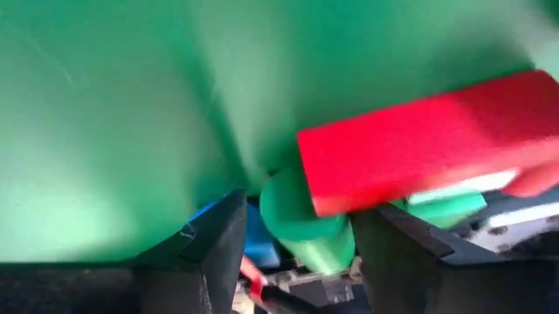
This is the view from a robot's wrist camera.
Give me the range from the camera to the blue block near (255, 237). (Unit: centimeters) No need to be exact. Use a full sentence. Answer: The blue block near (255, 237) lies at roughly 11cm from the camera.
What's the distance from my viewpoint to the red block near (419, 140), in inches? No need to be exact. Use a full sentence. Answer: The red block near (419, 140) is at a depth of 3in.
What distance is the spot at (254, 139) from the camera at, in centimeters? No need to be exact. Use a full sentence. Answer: The range from the camera to the spot at (254, 139) is 10cm.
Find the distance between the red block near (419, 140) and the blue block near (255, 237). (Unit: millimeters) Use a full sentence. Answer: The red block near (419, 140) and the blue block near (255, 237) are 68mm apart.
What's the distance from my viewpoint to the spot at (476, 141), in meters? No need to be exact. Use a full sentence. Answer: The spot at (476, 141) has a depth from the camera of 0.08m.
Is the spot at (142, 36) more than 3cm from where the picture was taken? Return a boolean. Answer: True
